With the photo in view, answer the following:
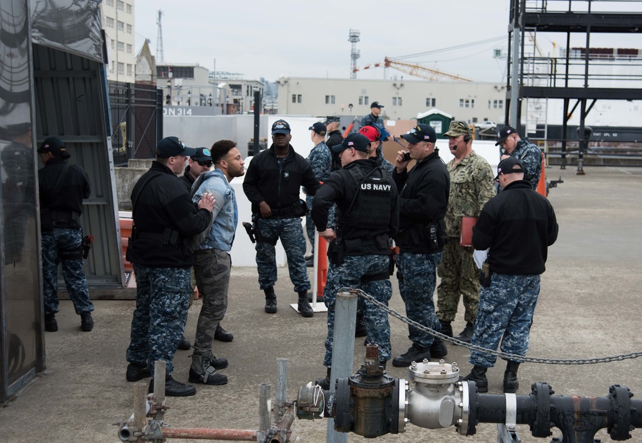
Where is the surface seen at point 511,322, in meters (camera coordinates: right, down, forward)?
(1.46, 0.77, 5.44)

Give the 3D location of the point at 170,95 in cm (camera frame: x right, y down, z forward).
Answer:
(-747, -626, 3538)

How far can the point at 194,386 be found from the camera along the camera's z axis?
546 cm

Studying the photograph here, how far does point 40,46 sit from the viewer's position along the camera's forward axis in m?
7.41

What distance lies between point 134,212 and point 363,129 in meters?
2.52

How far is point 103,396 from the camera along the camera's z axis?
533 centimetres

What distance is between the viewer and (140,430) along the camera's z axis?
325cm

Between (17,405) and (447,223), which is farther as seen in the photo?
(447,223)

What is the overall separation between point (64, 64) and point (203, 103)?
42.0 meters

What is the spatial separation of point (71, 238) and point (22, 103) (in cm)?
184

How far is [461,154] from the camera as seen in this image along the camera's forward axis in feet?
21.6

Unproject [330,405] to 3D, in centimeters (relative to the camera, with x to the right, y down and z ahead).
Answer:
(4, 83, 320)

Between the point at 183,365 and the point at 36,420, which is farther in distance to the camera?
the point at 183,365

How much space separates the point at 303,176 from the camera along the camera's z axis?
7543 millimetres

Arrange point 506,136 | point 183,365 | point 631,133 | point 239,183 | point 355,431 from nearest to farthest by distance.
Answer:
point 355,431, point 183,365, point 506,136, point 239,183, point 631,133

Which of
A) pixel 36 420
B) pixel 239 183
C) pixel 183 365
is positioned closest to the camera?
pixel 36 420

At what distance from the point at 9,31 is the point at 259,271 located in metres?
3.54

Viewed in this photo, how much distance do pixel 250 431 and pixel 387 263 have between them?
93.5 inches

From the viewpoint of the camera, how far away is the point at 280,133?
7.28 metres

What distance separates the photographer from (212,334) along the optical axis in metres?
5.72

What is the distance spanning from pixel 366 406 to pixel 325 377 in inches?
107

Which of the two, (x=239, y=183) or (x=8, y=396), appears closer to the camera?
(x=8, y=396)

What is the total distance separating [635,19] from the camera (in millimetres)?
24344
